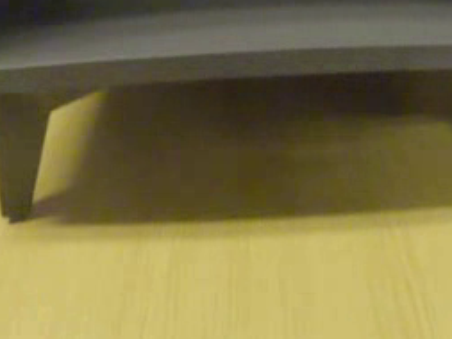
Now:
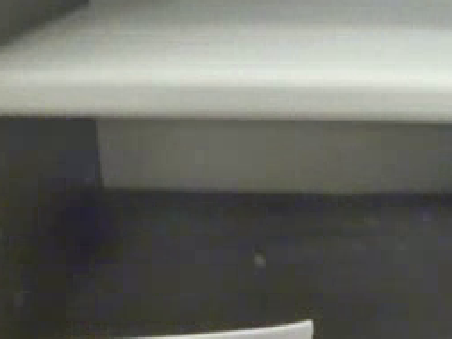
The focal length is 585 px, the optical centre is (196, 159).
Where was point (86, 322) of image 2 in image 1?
[45, 10]
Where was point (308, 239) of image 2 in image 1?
out of view
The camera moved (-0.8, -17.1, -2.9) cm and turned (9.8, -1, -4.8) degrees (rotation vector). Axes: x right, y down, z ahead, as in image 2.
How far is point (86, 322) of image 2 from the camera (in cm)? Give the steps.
Same point in image 1: (45, 10)
Lens distortion: too large to triangulate
Depth ≈ 38.1 cm
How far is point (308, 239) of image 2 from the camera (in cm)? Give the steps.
Same point in image 1: out of view, so can't triangulate
Depth ≈ 46.4 cm
